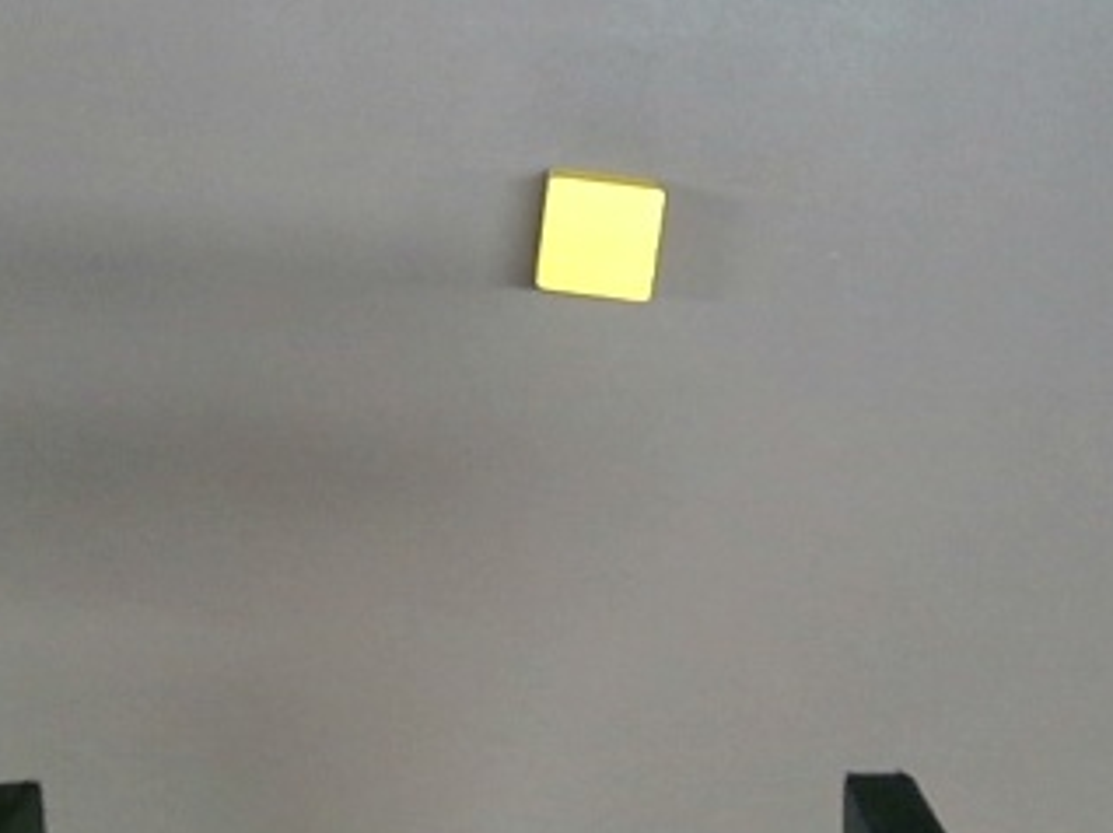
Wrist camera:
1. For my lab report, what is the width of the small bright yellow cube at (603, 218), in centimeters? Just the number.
5
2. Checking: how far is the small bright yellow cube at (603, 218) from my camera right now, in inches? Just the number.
23
